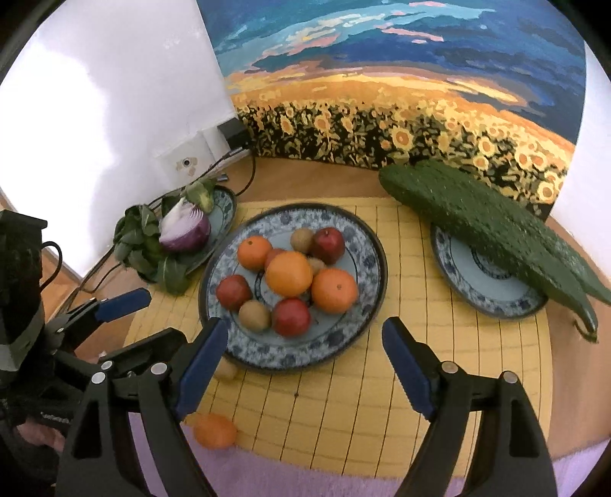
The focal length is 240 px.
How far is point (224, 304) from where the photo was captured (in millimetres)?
192

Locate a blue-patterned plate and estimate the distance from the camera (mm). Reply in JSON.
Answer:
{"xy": [366, 252], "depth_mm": 206}

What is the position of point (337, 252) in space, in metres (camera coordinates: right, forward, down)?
(0.026, 0.198, -0.003)

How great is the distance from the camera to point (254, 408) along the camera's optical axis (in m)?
0.157

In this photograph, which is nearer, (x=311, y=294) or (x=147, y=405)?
(x=147, y=405)

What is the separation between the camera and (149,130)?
294 mm

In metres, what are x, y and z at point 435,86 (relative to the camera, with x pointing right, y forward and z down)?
(0.133, 0.168, -0.176)

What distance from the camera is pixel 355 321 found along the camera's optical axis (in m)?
0.172

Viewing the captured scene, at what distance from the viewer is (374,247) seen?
7.93 inches

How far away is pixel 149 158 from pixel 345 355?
0.431 m

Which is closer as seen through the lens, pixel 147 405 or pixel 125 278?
pixel 147 405

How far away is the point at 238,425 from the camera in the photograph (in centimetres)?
14.9

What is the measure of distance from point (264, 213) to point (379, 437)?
0.803 feet

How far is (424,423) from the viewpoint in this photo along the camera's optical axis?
12.1 cm

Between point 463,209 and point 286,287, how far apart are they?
160mm

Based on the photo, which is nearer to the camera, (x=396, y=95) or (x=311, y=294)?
(x=311, y=294)

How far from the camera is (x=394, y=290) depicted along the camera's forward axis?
0.629 ft

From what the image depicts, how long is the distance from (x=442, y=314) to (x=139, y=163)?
19.34 inches

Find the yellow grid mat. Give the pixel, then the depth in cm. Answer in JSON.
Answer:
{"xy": [396, 415], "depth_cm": 13.1}
